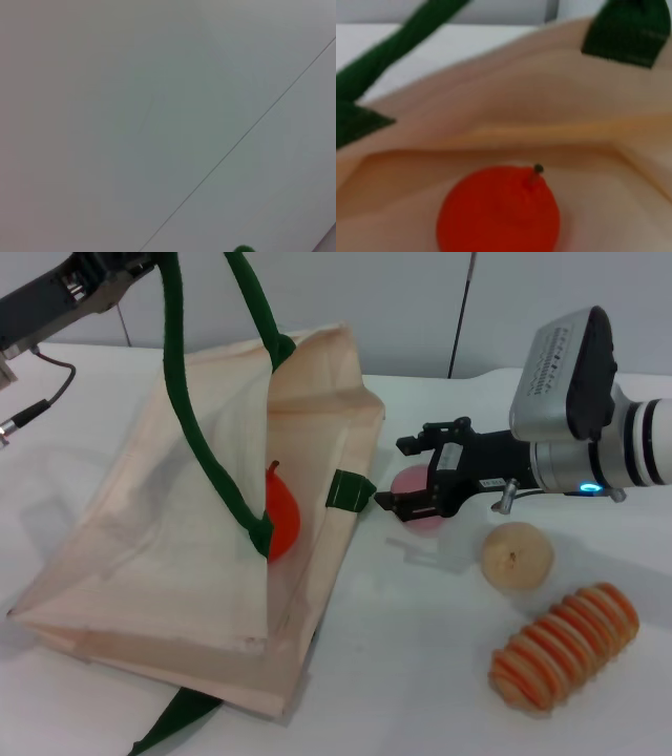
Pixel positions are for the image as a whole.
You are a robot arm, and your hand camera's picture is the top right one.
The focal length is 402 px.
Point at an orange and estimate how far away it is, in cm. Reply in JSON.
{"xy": [498, 226], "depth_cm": 25.9}
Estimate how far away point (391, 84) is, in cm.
49.4
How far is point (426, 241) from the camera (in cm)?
29.3
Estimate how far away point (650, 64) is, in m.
0.222
